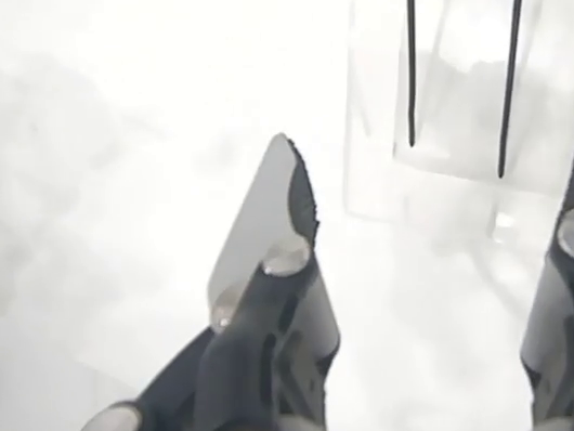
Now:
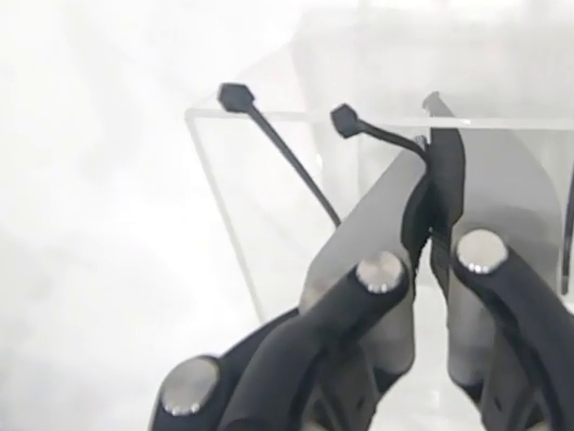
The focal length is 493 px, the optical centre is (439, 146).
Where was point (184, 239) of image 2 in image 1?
[259, 111]
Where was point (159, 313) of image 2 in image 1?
[208, 190]
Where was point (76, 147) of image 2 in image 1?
[197, 12]
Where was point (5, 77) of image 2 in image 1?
out of view
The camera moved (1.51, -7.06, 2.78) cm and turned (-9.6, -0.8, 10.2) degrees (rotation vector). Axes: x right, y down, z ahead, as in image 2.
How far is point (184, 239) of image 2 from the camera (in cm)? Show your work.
In image 1: (259, 111)
Lens distortion: small
Without the rotation = (259, 111) rotated by (9.6, 0.8, -10.2) degrees = (252, 60)
Parallax in y = 60 - 239 = -179 px
Pixels from centre = 60 - 146 = -86 px
Depth = (focal length * move down - pixels from centre * move ahead) / parallax = (493 * (-7.06) - (-86) * 2.78) / (-179) = (-3480.58 - (-239.08)) / (-179) = -3241.5 / (-179) = 18.1 cm
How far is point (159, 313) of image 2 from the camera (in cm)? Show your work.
In image 1: (208, 190)
Lens distortion: too large to triangulate
Depth by eye ~ 20.7 cm
